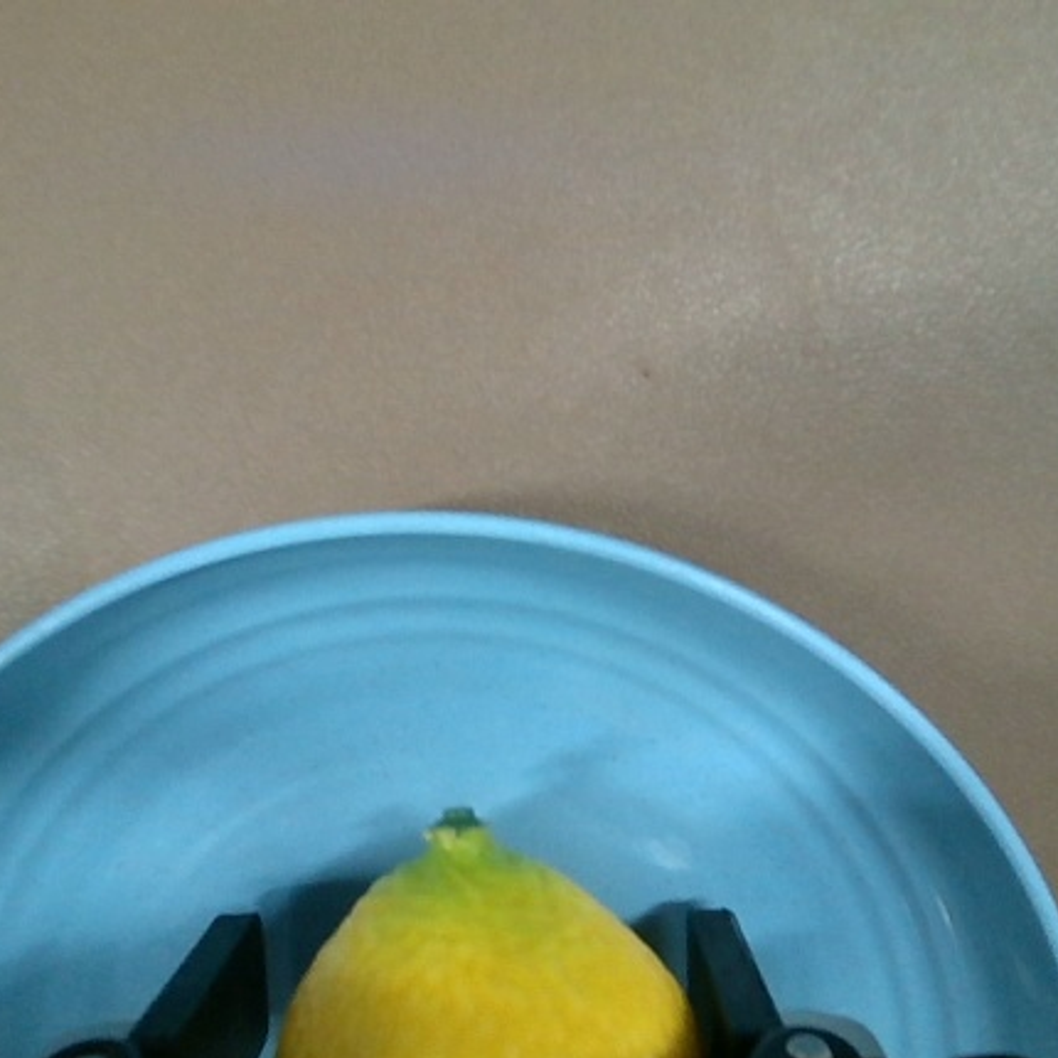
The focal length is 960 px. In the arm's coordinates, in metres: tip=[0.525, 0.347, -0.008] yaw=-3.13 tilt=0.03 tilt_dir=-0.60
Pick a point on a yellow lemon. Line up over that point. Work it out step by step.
Yellow lemon: at (485, 1034)
Spot straight below the gripper: (477, 940)
Gap right in the picture ≈ 0.005 m
Gap up in the picture ≈ 0.012 m, after correcting for the viewing angle (in raw pixels, the point is below the landing spot)
Picture right, in the arm's axes = (cos(yaw), sin(yaw)) = (cos(-3.13), sin(-3.13)) = (-1.000, -0.012)
Picture up, in the arm's axes = (-sin(yaw), cos(yaw)) = (0.012, -1.000)
Move = gap right * picture right + gap up * picture up = 0.005 * (-1.000, -0.012) + 0.012 * (0.012, -1.000) = (-0.005, -0.012) m
Target = tip + move = (0.525, 0.347) + (-0.005, -0.012) = (0.520, 0.335) m
Distance to move = sqrt((-0.005)^2 + (-0.012)^2) = 0.013 m
Lined up to begin with (within 0.02 m)? 0.013 < 0.02, so yes
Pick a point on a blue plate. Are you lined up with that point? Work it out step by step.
Blue plate: at (485, 665)
Spot straight below the gripper: (477, 940)
Gap right in the picture ≈ 0.003 m
Gap up in the picture ≈ 0.050 m
Picture right, in the arm's axes = (cos(yaw), sin(yaw)) = (cos(-3.13), sin(-3.13)) = (-1.000, -0.012)
Picture up, in the arm's axes = (-sin(yaw), cos(yaw)) = (0.012, -1.000)
Move = gap right * picture right + gap up * picture up = 0.003 * (-1.000, -0.012) + 0.050 * (0.012, -1.000) = (-0.002, -0.050) m
Target = tip + move = (0.525, 0.347) + (-0.002, -0.050) = (0.523, 0.297) m
Distance to move = sqrt((-0.002)^2 + (-0.050)^2) = 0.050 m
Lined up (within 0.02 m)? 0.050 >= 0.02, so no
